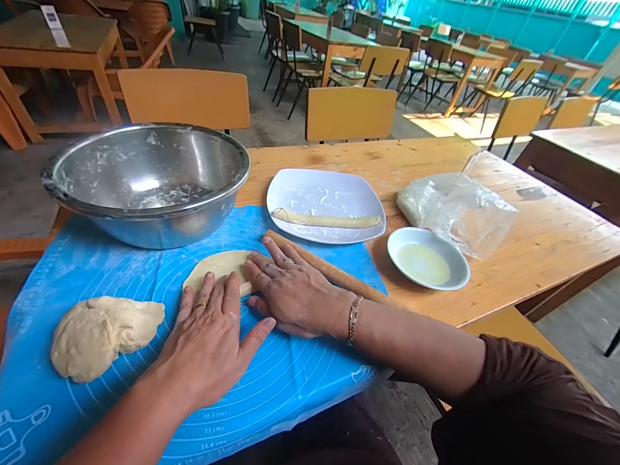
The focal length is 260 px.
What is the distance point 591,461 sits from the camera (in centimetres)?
19.0

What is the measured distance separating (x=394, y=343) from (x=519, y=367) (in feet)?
0.393

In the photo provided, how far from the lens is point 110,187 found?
45.5cm

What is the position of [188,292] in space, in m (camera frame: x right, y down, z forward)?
(-0.160, 0.079, 0.346)

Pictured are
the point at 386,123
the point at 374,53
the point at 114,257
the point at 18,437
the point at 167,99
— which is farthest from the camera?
the point at 374,53

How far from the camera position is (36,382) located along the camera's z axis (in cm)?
26.9

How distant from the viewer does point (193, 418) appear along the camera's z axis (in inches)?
10.43

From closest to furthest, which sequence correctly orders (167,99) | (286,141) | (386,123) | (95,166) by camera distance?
(95,166), (167,99), (386,123), (286,141)

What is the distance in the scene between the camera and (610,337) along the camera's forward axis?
1.282 m

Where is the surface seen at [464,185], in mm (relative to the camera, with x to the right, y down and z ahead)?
(279, -85, 473)

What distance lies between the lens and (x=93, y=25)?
6.096ft

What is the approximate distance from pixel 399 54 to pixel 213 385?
2250mm

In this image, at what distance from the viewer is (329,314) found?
0.985 ft

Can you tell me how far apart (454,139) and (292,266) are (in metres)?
0.876

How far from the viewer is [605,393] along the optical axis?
112.0 cm

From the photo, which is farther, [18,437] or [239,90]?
[239,90]

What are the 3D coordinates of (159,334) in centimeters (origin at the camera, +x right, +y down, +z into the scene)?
(-18.6, 12.5, 32.2)

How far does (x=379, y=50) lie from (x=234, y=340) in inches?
84.66

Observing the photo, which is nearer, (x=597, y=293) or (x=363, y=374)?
(x=363, y=374)

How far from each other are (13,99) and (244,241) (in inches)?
80.20

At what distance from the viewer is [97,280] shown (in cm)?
36.1

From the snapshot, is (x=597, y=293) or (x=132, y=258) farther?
(x=597, y=293)

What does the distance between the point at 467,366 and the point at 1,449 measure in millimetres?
441
